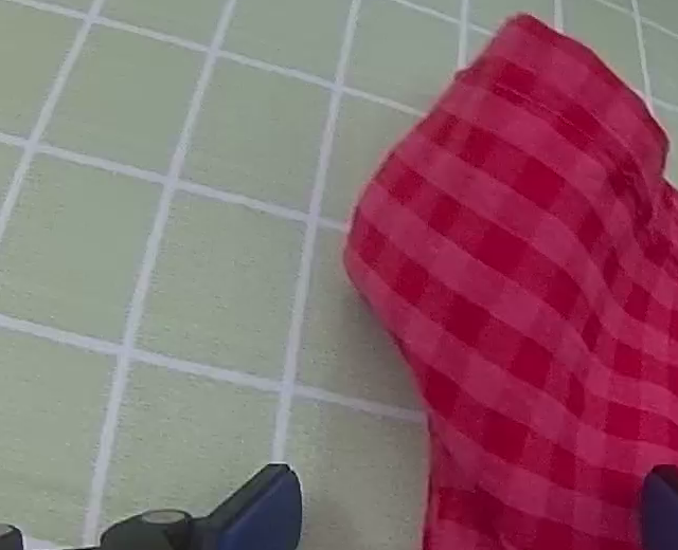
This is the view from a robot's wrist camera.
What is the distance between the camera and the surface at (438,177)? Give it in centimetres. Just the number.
16.0
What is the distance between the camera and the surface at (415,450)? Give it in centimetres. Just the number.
18.7
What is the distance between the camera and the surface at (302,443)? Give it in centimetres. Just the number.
17.9
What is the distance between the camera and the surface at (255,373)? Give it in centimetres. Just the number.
18.4
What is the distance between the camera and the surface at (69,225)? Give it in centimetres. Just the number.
18.5
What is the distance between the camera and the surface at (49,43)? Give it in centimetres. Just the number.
20.6
